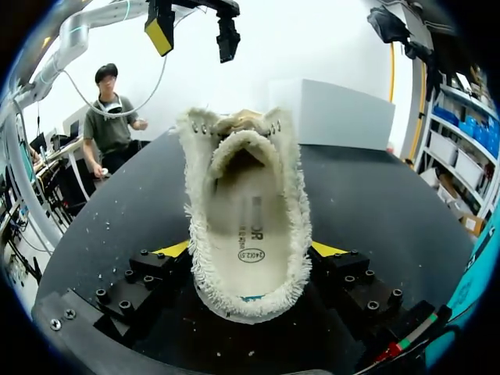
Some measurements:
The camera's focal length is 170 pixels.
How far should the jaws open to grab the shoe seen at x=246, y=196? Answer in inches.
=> 2.9 inches
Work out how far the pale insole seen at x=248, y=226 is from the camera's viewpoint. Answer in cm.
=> 11.8 centimetres
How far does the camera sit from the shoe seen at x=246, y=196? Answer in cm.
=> 13.5 centimetres
